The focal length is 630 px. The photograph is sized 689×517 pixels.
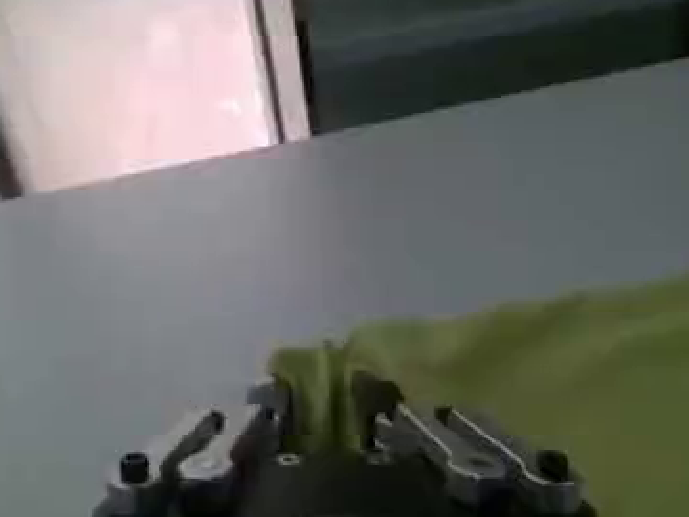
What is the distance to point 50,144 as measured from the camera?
152.9cm

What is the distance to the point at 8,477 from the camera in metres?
0.20

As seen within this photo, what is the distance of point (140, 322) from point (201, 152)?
4.603ft

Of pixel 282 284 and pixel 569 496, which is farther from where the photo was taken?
pixel 282 284

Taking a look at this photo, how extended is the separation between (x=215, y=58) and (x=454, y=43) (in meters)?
0.56

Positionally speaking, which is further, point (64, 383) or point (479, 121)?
point (479, 121)

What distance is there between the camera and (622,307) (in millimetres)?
243

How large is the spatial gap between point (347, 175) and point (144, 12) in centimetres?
126.2

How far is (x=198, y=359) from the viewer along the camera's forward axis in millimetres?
243

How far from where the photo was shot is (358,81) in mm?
1353

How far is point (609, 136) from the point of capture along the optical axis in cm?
36.6

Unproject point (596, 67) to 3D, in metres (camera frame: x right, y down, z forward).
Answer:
(0.563, -0.430, 1.468)

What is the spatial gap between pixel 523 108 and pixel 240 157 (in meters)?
0.18

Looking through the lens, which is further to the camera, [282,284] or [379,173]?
[379,173]

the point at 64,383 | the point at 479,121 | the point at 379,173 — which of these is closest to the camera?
the point at 64,383

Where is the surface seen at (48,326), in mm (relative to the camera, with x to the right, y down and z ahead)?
(-132, 30, 271)

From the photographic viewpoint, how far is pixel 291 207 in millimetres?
338

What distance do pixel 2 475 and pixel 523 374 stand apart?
0.586 feet

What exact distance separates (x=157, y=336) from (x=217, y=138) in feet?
4.61

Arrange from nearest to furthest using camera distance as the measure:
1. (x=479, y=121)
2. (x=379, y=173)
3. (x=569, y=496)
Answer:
1. (x=569, y=496)
2. (x=379, y=173)
3. (x=479, y=121)

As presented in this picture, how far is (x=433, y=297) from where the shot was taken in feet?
0.86

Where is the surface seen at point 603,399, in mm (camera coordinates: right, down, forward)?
(82, 45, 210)

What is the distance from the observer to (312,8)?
1.02 metres
